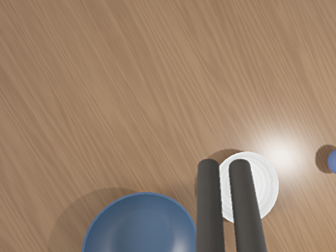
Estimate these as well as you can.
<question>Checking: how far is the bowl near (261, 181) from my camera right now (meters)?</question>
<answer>approximately 0.413 meters</answer>
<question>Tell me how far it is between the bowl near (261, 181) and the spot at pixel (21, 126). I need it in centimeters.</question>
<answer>approximately 34.2 centimeters</answer>
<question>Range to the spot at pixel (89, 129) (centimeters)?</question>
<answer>approximately 38.7 centimeters</answer>
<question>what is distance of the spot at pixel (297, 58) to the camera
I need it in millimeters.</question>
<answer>approximately 430 millimeters</answer>
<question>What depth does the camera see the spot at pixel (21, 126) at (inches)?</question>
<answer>approximately 14.8 inches</answer>
